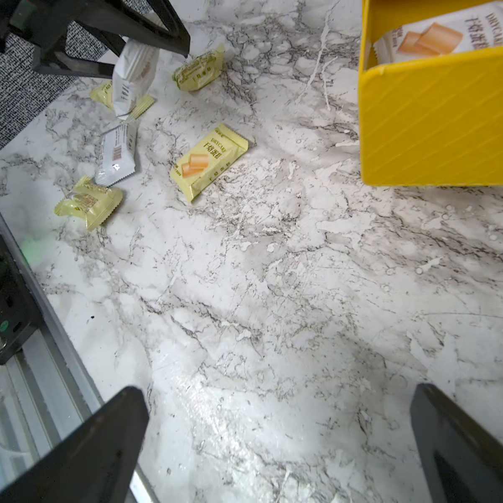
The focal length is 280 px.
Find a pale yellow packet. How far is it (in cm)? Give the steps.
Pixel: (208, 159)
Endpoints: (178, 186), (236, 133)
Size in pixels = √((236 - 178)² + (186 - 133)²) = 79 px
Physical size ≈ 8.3 cm
Depth = focal length · physical size / size in pixels = 280 · 8.3 / 79 = 29.4 cm
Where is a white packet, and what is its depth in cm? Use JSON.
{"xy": [499, 23], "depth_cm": 15.8}
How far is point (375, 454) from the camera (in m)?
0.174
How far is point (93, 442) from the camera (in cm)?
7.3
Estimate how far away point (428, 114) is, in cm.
11.3
